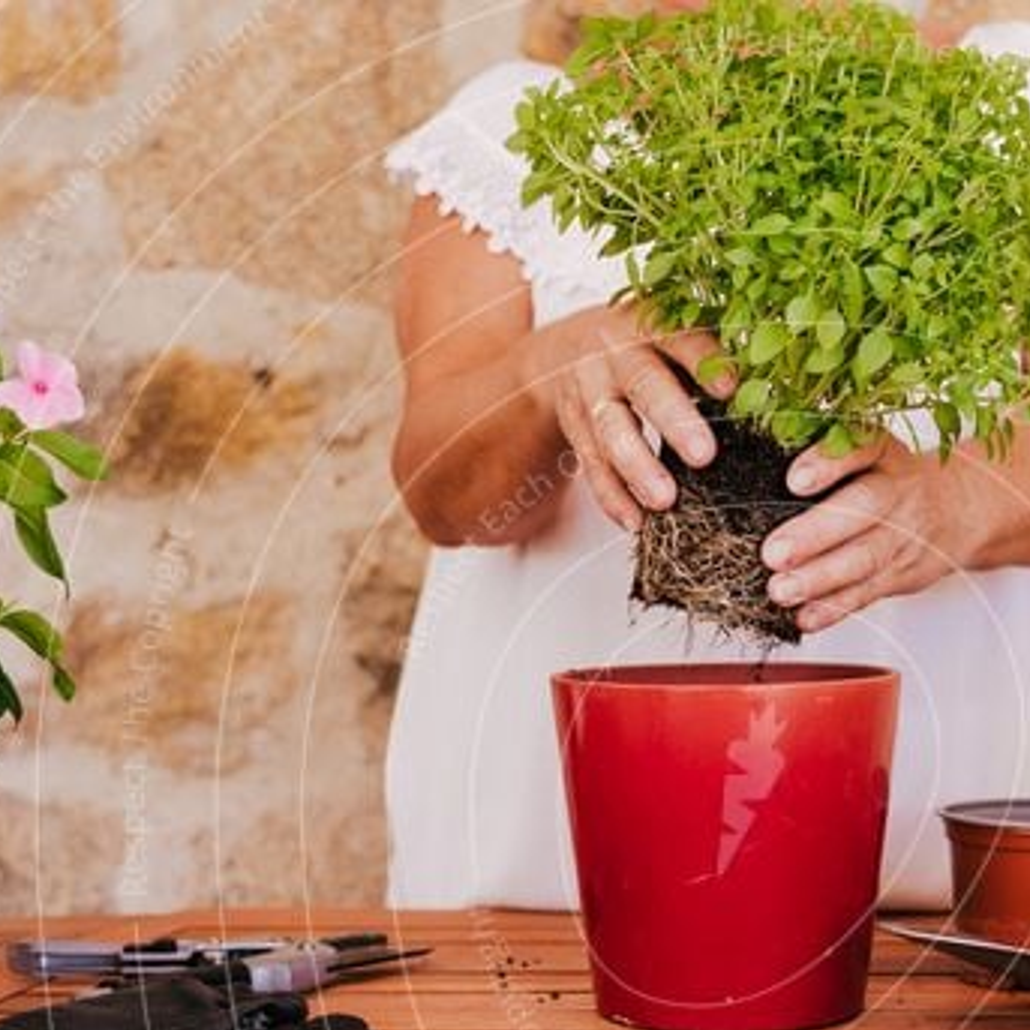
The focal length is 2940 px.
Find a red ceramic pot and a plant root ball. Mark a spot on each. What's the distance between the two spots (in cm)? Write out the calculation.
Red ceramic pot: pixel (728, 839), depth ~ 135.8 cm
Plant root ball: pixel (722, 536), depth ~ 146.4 cm
Offset in the image plane ~ 15.2 cm
Depth offset = 146.4 - 135.8 = 10.6 cm
Distance = sqrt(offset in the image plane**2 + depth offset**2) = sqrt(15.2**2 + 10.6**2) = 18.5 cm
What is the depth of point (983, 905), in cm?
151.4
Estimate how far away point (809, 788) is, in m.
1.362
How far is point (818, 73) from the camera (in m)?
1.327
